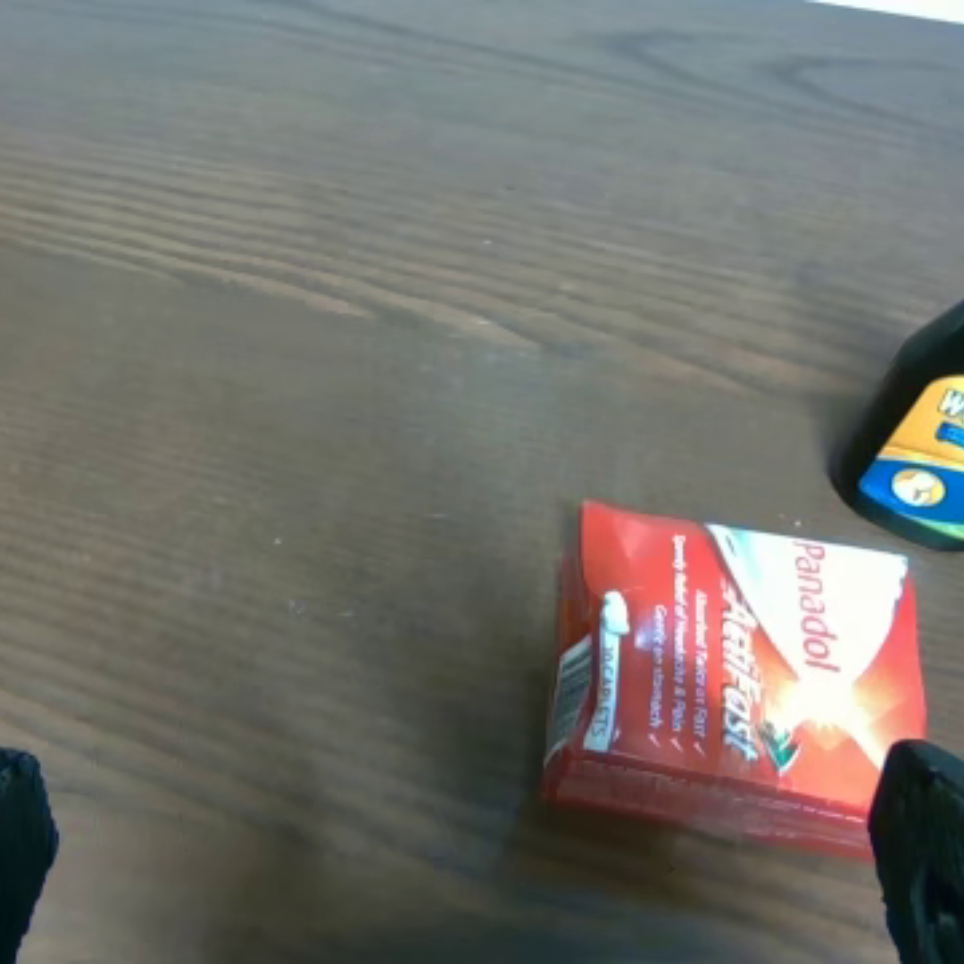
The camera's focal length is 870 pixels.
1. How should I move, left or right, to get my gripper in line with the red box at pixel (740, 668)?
right
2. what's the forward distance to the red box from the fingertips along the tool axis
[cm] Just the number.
8.9
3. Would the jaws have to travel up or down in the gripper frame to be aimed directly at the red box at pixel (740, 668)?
down
